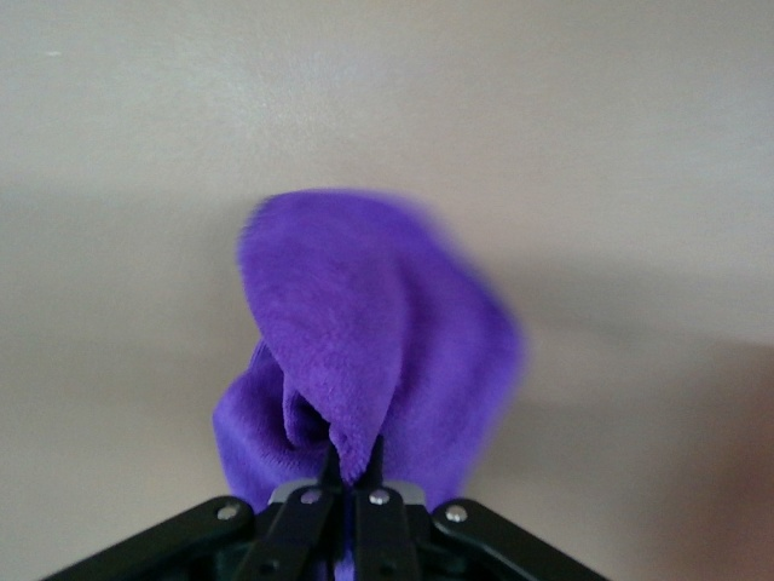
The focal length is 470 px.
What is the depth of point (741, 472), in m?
0.247
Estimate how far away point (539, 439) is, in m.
0.248
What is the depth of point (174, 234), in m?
0.232
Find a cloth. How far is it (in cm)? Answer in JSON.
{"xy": [388, 339], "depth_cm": 20.2}
